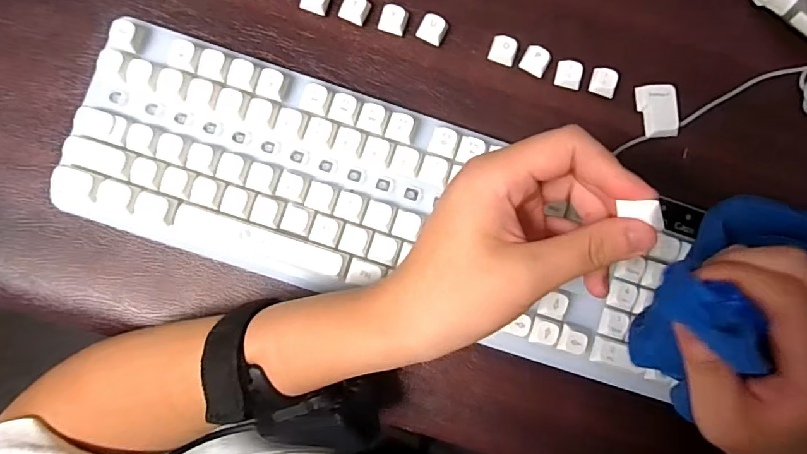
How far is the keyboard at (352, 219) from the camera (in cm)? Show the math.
Endpoints: (78, 109), (650, 301)
Actual size ~ 39.1 cm
Apparent size = sqrt((650 - 78)**2 + (301 - 109)**2) = 603 px
Focal length ~ 490 px
Distance = focal length * actual size / apparent size = 490 * 39.1 / 603 = 31.8 cm
